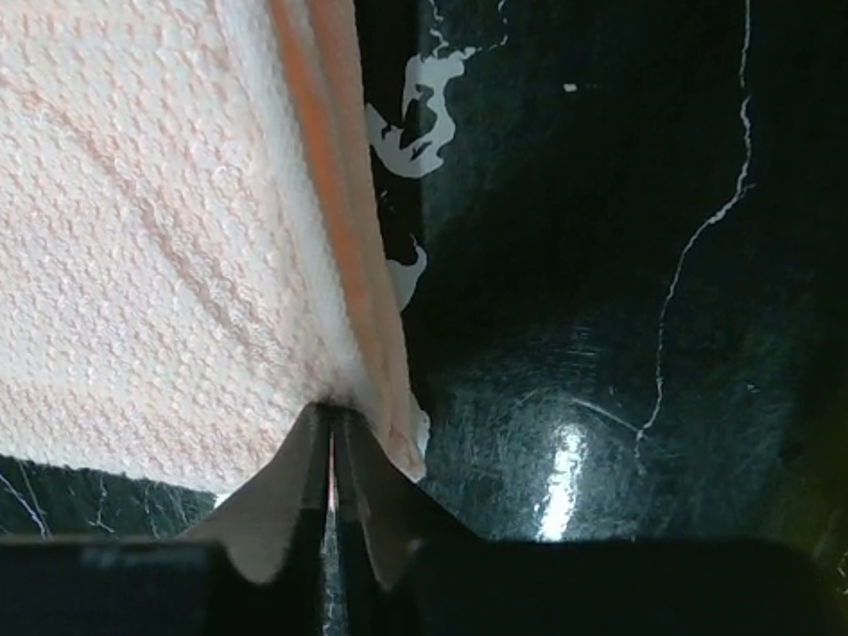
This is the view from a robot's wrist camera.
fingertips—the towel near (70, 230) distance? -> 66 mm.
